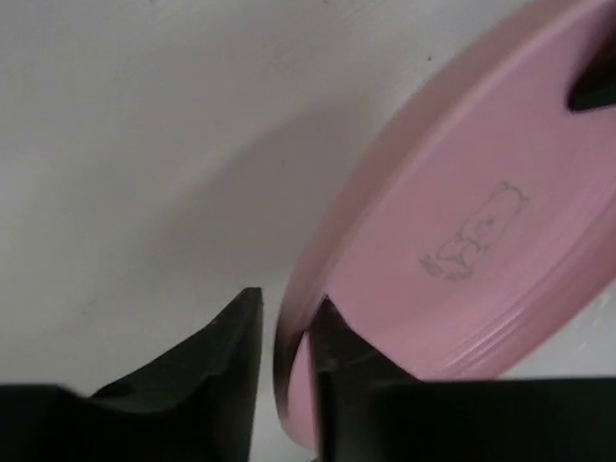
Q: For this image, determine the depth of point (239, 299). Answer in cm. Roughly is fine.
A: 13 cm
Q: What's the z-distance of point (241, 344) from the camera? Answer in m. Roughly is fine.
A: 0.10 m
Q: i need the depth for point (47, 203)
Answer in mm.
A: 260 mm
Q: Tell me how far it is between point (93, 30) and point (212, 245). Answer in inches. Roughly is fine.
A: 5 in
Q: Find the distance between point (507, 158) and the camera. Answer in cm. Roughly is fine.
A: 17 cm
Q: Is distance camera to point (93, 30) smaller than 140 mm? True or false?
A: false
